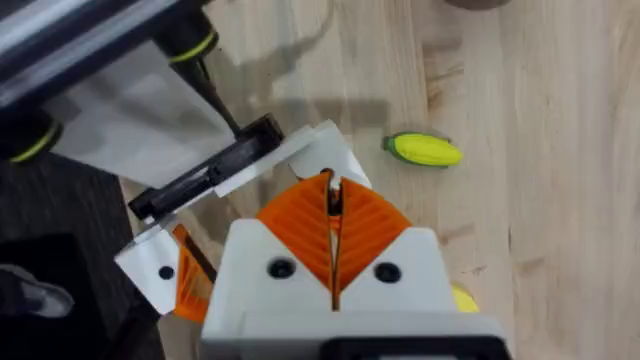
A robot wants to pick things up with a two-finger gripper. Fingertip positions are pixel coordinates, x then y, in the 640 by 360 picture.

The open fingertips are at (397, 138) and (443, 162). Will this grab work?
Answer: No

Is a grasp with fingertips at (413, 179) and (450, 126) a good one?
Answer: Yes

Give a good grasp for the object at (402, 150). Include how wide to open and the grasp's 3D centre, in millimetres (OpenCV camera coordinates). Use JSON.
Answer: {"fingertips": [[416, 172], [425, 125]], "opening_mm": 55, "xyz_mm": [113, -29, 427]}

